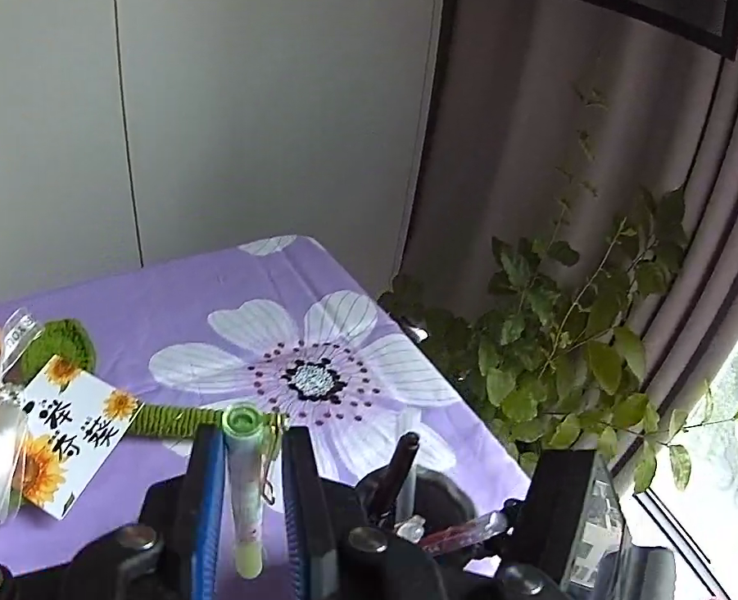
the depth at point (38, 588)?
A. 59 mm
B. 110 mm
A.
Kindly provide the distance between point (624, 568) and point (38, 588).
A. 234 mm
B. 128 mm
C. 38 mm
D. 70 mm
A.
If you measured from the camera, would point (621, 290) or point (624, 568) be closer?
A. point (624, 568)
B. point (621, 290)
A.
